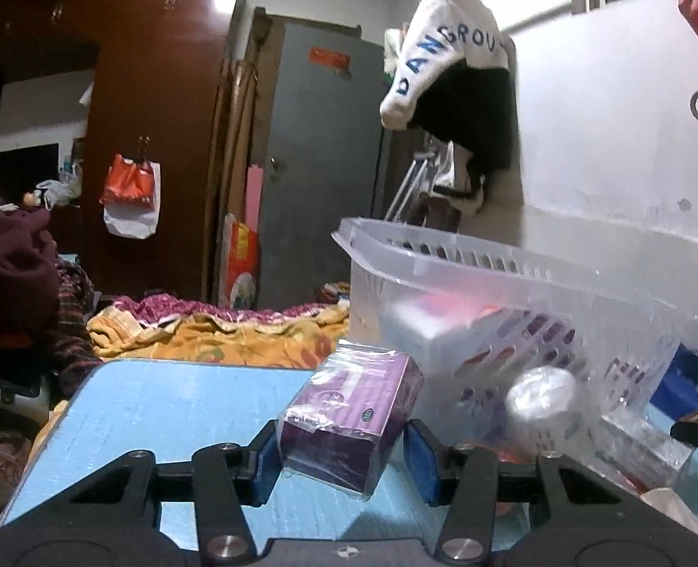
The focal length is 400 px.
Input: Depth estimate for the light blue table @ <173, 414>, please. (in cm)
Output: 23.8
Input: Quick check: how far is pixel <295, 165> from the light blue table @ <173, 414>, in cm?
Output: 245.1
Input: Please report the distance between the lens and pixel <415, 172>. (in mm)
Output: 1857
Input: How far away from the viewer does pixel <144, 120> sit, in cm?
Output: 191.2
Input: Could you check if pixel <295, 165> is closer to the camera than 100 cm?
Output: No.
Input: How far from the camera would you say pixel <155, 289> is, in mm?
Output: 2145
